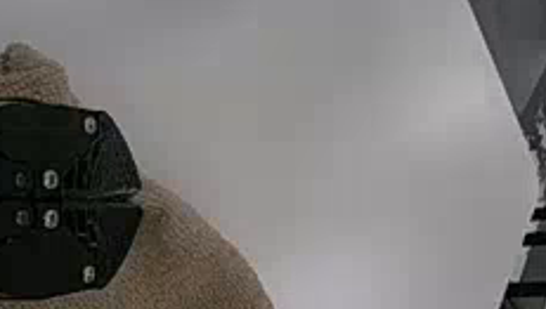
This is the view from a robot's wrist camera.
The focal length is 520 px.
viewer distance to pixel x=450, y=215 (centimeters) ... 47.2
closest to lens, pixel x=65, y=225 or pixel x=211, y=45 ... pixel x=65, y=225
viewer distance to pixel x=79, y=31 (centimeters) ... 26.8
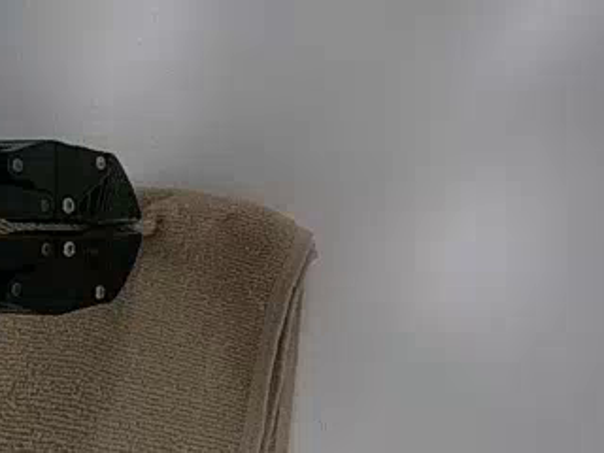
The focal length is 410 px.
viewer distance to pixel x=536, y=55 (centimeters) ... 39.7
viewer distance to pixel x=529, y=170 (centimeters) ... 34.5
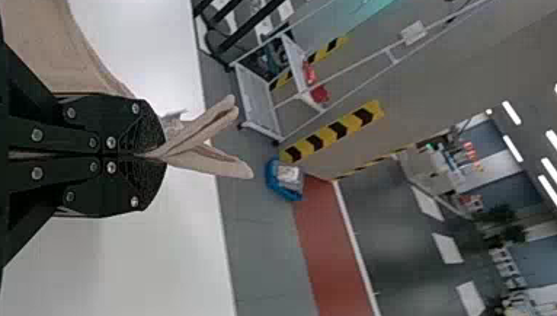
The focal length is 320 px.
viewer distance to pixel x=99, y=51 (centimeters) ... 38.8
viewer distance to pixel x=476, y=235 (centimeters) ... 1146.6
